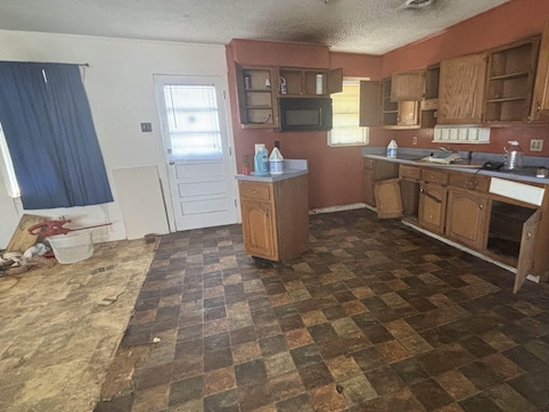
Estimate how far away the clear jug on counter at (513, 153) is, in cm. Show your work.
Endpoints: (514, 140), (513, 169)
Actual size ≈ 31.1 cm
Size in the image = √((514 - 513)² + (169 - 140)²) = 29 px
Focal length ≈ 290 px
Distance = focal length · actual size / size in the image = 290 · 31.1 / 29 = 311.0 cm
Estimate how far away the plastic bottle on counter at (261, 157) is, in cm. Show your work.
Endpoints: (260, 143), (261, 175)
Actual size ≈ 34.8 cm
Size in the image = √((261 - 260)² + (175 - 143)²) = 32 px
Distance = focal length · actual size / size in the image = 290 · 34.8 / 32 = 315.4 cm
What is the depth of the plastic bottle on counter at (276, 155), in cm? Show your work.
Endpoints: (276, 140), (276, 174)
Actual size ≈ 36.4 cm
Size in the image = 174 - 140 = 34 px
Distance = focal length · actual size / size in the image = 290 · 36.4 / 34 = 310.5 cm
